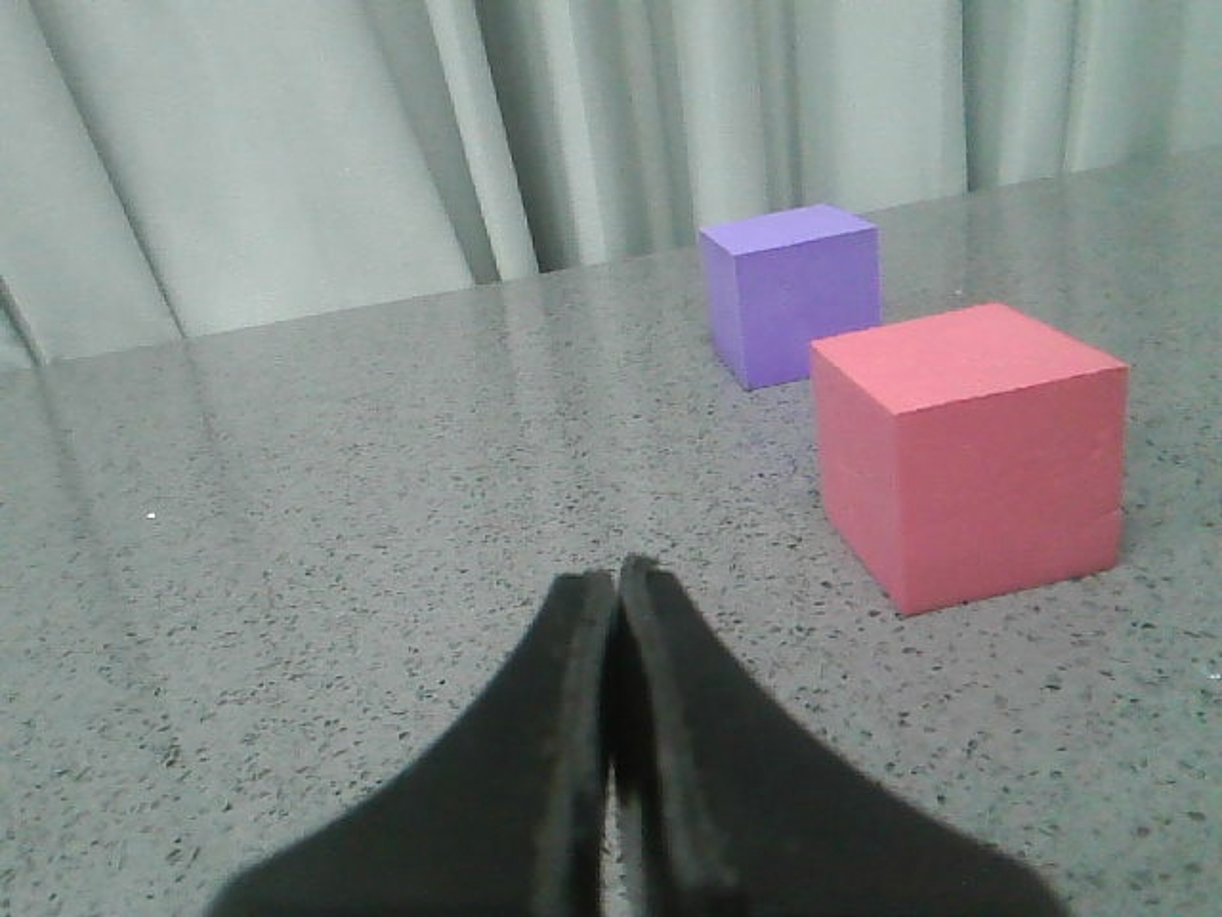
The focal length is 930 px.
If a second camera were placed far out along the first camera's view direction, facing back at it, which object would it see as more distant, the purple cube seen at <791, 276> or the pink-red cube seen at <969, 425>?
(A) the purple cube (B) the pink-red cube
B
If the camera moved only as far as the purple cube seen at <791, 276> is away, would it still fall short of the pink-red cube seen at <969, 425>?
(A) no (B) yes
A
